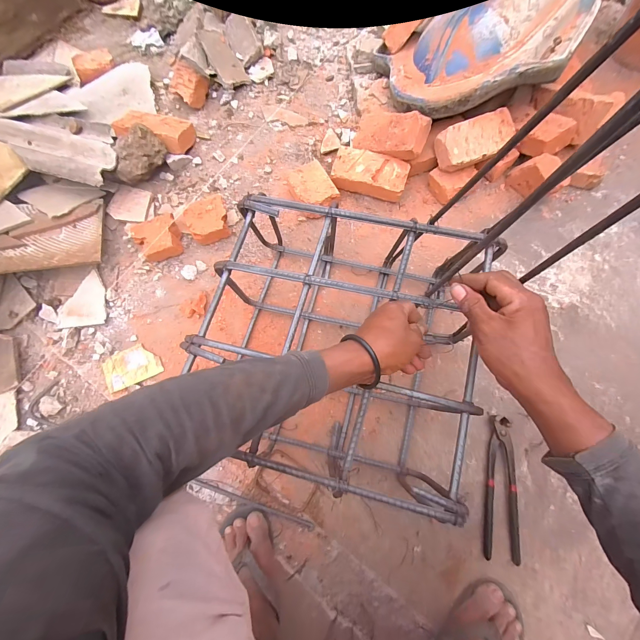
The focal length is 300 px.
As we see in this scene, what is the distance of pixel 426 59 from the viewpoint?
57.9 centimetres

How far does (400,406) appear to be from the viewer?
55.4 centimetres

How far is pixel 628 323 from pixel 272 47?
1.00 metres

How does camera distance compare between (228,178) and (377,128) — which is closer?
(377,128)

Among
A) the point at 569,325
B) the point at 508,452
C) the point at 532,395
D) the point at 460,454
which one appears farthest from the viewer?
the point at 569,325

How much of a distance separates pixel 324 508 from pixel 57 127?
0.98m

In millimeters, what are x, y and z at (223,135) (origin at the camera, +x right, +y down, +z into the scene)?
(-232, -446, 714)

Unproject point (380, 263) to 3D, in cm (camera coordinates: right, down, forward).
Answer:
(12.8, -11.8, 62.0)

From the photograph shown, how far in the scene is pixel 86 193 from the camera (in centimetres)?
64.5

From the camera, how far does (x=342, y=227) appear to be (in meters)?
0.65

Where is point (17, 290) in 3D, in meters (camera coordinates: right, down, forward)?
(-0.632, -0.063, 0.618)

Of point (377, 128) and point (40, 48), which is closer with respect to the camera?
point (377, 128)

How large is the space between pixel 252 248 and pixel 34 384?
49.7 cm

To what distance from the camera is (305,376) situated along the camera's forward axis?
265 mm

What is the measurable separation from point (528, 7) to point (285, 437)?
90.1 centimetres

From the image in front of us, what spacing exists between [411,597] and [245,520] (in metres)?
0.29

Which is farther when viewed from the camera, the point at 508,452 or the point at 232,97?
the point at 232,97

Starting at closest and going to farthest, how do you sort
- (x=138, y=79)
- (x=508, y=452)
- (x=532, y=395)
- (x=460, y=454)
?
(x=532, y=395) < (x=460, y=454) < (x=508, y=452) < (x=138, y=79)

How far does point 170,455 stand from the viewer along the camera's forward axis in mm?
214

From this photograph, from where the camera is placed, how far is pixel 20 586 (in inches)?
5.05

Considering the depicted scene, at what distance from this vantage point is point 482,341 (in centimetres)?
28.6

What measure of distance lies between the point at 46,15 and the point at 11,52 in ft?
0.43

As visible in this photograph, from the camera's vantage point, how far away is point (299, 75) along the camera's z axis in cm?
74.0
